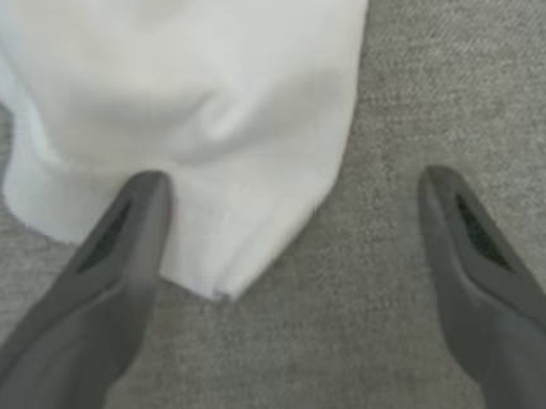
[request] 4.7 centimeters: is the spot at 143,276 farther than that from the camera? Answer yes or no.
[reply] yes
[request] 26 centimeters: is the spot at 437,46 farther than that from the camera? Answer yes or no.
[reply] no
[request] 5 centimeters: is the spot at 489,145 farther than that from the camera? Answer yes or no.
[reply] yes
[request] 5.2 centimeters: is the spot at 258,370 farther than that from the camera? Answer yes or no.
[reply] yes
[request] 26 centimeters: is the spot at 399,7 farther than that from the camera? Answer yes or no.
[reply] no
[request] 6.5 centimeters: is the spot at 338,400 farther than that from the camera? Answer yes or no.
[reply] yes
